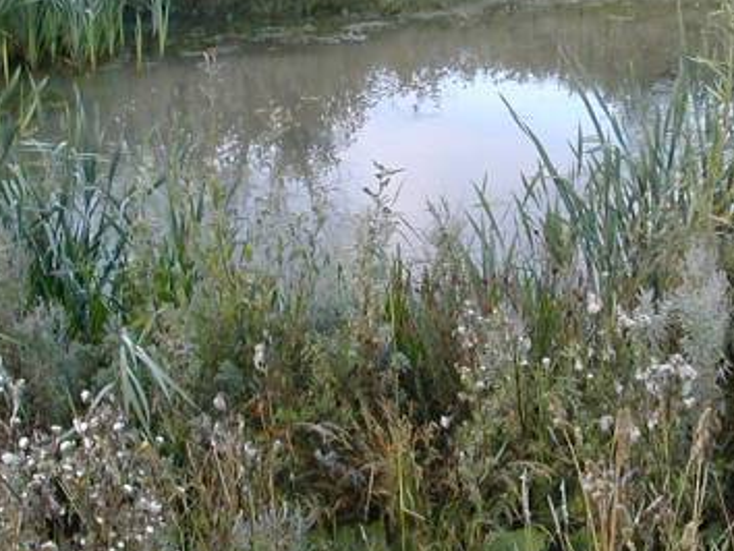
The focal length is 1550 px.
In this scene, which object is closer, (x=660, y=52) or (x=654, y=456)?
(x=654, y=456)

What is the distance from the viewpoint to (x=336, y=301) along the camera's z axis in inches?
155

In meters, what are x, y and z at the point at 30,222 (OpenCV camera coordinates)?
(-0.90, -0.14, 4.16)

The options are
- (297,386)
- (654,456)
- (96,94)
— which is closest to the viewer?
(654,456)

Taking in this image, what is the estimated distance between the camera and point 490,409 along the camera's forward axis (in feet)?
10.5

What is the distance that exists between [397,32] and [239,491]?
6.75 metres

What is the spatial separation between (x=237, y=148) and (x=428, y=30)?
9.07 ft

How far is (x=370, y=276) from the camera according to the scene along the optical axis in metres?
3.70

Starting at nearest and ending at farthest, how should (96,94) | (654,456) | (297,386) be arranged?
(654,456)
(297,386)
(96,94)

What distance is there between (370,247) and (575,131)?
3640 millimetres

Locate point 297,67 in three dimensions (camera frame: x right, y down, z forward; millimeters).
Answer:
(-387, -1162, 8610)

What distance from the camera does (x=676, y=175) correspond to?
176 inches

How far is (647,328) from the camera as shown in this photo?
331cm

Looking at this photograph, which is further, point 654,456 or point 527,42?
point 527,42

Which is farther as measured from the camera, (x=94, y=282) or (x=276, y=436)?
(x=94, y=282)

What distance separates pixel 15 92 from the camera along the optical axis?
26.3 ft

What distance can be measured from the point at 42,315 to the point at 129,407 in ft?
0.98

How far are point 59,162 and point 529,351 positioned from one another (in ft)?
5.30

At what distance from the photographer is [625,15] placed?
9.74 meters

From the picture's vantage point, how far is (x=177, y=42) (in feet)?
29.9

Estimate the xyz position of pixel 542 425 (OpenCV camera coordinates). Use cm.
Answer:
(38, 33, 337)

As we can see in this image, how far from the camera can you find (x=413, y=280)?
450 centimetres

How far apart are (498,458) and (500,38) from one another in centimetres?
635
